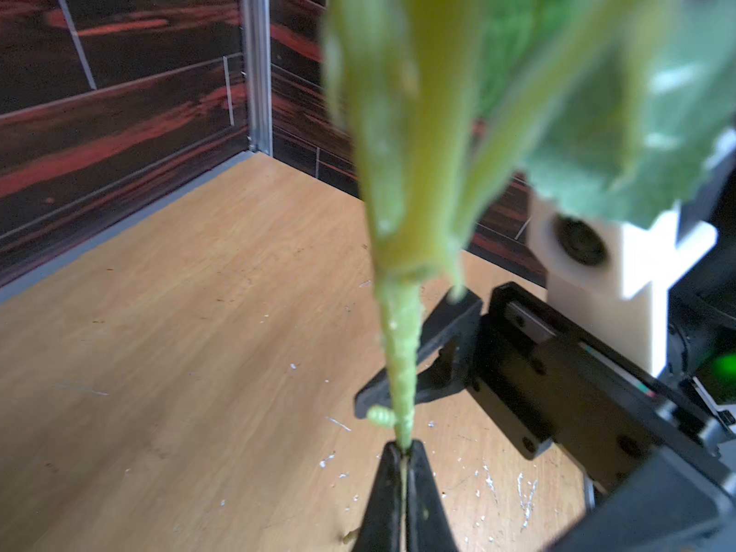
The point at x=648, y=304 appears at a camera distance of 9.7 cm.
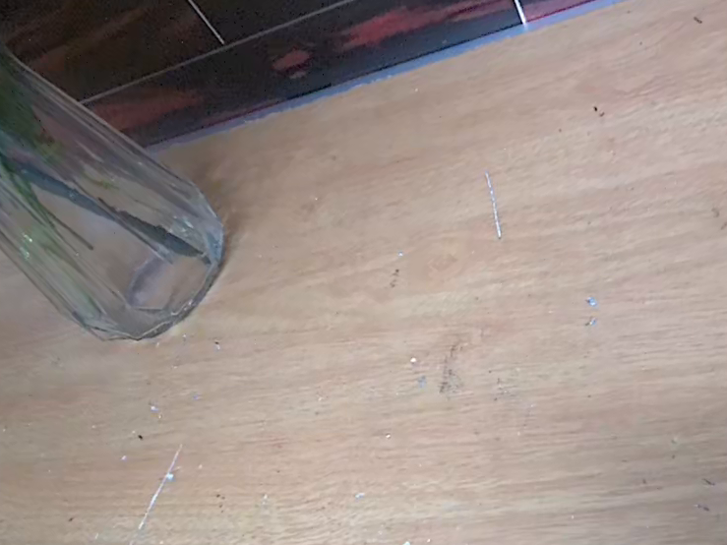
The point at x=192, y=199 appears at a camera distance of 45.1 cm.
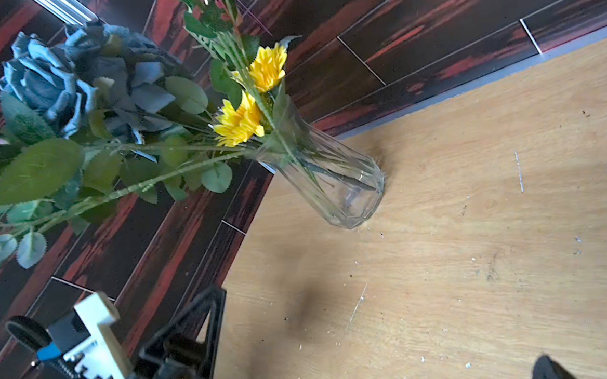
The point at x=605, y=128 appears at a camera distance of 27.6 cm.
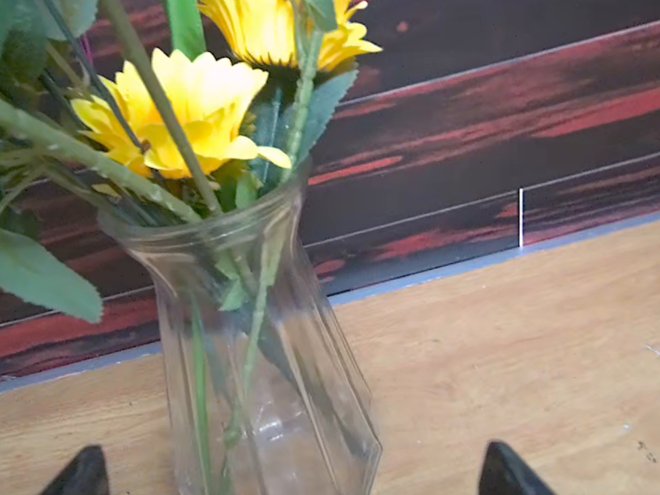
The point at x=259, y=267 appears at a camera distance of 18.7 cm.
